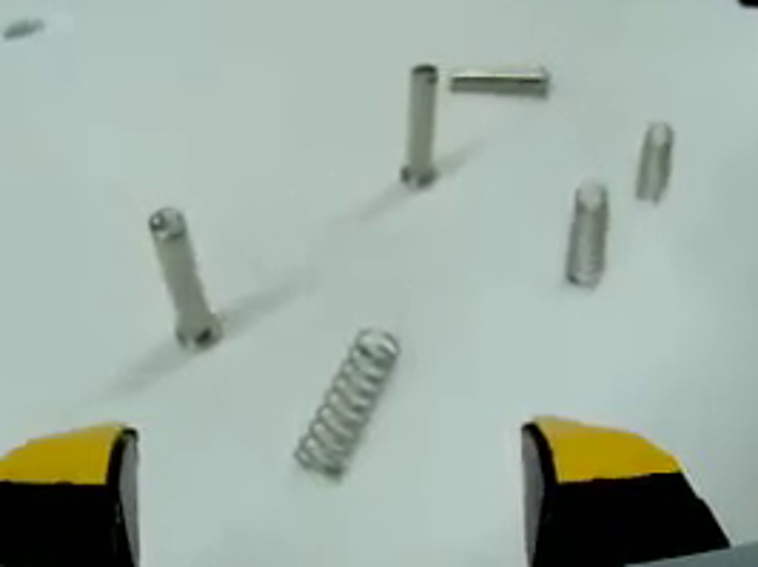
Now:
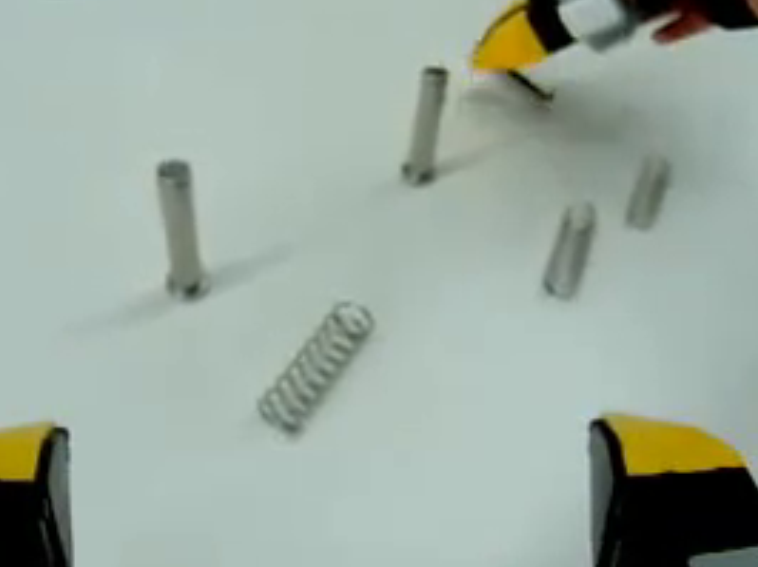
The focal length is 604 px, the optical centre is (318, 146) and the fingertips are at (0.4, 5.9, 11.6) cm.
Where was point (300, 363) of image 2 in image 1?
[331, 402]
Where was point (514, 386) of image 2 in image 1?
[551, 388]
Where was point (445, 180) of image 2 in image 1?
[447, 180]
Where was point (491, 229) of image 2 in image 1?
[502, 225]
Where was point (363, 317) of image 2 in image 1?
[388, 342]
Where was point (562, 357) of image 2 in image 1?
[592, 349]
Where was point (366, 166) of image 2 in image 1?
[363, 178]
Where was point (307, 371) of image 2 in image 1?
[340, 409]
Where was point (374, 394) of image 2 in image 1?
[411, 420]
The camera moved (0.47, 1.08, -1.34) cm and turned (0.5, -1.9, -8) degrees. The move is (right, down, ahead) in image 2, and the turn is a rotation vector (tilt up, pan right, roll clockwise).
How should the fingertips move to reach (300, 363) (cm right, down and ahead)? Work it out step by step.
Match in image 1: (331, 402)
Lens distortion: too large to triangulate
Estimated depth ≈ 19.3 cm
Right of the camera ≈ -0.6 cm
Down from the camera ≈ 7.2 cm
Offset = (right, down, depth) - fingertips = (-0.6, 7.2, 19.3) - (0.4, 5.9, 11.6) = (-1.0, 1.3, 7.7) cm
If I closed now, would that point be between the fingertips? no
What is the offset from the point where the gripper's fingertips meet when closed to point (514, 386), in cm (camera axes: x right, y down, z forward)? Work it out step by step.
Match in image 1: (551, 388)
Lens distortion: too large to triangulate
Estimated depth ≈ 19.7 cm
Right of the camera ≈ 7.0 cm
Down from the camera ≈ 8.6 cm
Offset = (right, down, depth) - fingertips = (7.0, 8.6, 19.7) - (0.4, 5.9, 11.6) = (6.6, 2.7, 8.1) cm
If I closed now, would that point be between the fingertips? no
